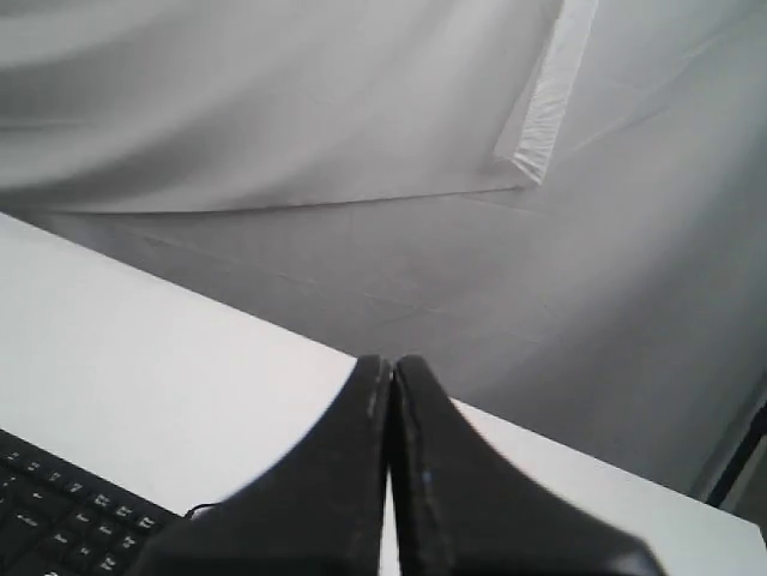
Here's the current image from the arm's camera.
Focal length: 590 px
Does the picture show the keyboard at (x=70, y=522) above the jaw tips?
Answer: No.
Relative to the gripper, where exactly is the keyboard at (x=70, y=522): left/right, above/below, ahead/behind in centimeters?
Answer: Left: 21.0 cm, then down: 23.1 cm, then forward: 21.8 cm.
